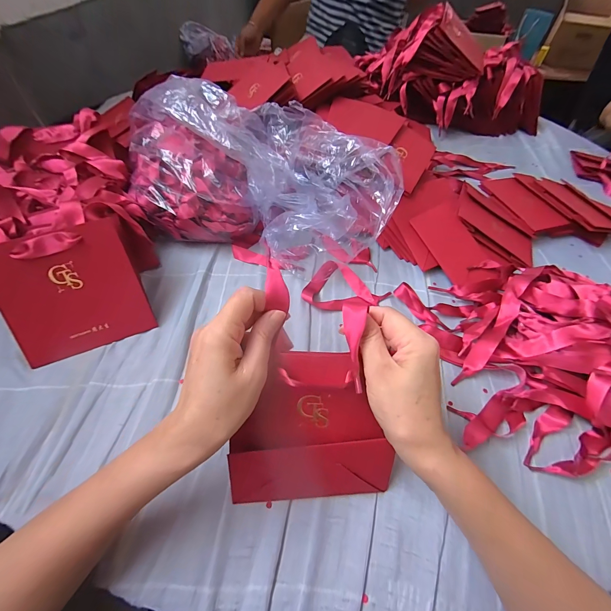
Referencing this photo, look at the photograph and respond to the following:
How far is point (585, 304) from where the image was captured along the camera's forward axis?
32.1 centimetres

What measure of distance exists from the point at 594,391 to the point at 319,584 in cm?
32.6

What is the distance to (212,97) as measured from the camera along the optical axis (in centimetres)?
41.7

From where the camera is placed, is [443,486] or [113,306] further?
[113,306]

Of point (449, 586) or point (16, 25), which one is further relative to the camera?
point (16, 25)

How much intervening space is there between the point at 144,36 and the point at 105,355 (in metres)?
1.35

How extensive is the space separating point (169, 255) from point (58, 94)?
67.2 cm

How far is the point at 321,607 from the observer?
0.22 metres

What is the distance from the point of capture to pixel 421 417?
194 mm

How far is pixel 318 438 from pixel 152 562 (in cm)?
16.9

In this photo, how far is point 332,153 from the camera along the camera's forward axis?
436 millimetres

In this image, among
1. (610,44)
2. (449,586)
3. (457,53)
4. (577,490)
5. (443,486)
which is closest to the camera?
(443,486)

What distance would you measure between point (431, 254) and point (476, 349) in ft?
0.51

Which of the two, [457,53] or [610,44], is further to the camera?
[610,44]

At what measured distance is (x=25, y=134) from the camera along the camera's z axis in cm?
43.7

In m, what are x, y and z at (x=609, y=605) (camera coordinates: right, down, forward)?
(0.199, 0.196, 0.188)

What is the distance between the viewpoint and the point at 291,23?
1275 mm

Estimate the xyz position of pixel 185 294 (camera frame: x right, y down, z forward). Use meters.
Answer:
(-0.166, -0.015, 0.397)

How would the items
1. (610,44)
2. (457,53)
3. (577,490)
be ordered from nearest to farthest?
1. (577,490)
2. (457,53)
3. (610,44)

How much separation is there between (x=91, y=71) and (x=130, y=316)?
926 mm

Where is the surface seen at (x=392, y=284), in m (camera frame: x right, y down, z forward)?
(0.129, -0.031, 0.426)

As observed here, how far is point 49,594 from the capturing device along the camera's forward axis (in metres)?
0.18

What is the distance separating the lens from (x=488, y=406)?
0.32 m
